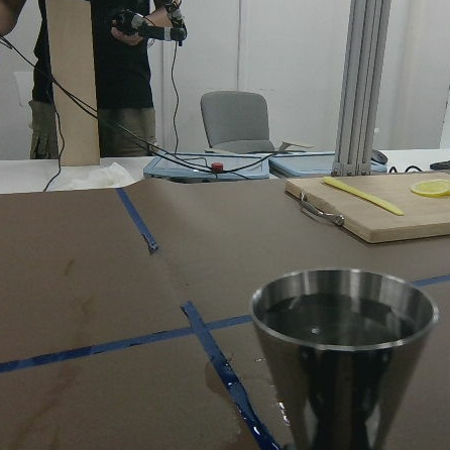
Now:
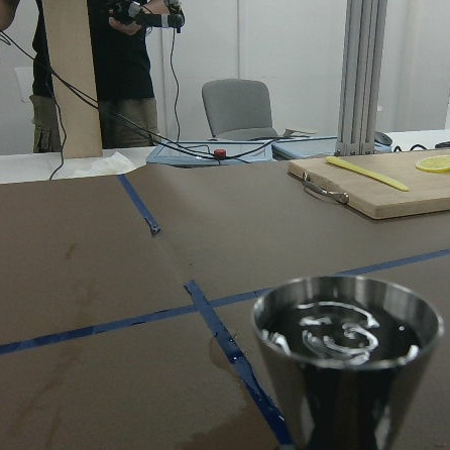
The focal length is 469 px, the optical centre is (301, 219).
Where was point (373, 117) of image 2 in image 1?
[371, 137]
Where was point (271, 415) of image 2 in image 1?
[265, 442]
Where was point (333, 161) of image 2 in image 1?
[330, 182]
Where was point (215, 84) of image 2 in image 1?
[214, 95]
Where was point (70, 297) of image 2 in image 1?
[68, 315]
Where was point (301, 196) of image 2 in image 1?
[297, 216]
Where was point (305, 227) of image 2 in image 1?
[301, 249]
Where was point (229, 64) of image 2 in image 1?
[229, 75]
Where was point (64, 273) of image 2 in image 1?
[62, 290]
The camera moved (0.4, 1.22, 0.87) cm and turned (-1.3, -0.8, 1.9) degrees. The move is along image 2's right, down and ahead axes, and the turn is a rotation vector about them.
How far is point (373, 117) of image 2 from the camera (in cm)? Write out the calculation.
In image 1: (371, 137)
Lens distortion: small
With the camera's turn undone = (371, 137) rotated by (1.3, 0.8, -1.9) degrees = (375, 123)
Disparity in y = 123 - 117 = 6 px, too small to triangulate
Estimated depth ≈ 81.6 cm
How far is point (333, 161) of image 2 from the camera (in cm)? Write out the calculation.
In image 1: (330, 182)
Lens distortion: small
With the camera's turn undone = (330, 182) rotated by (1.3, 0.8, -1.9) degrees = (335, 170)
Disparity in y = 170 - 161 = 9 px, too small to triangulate
Estimated depth ≈ 70.0 cm
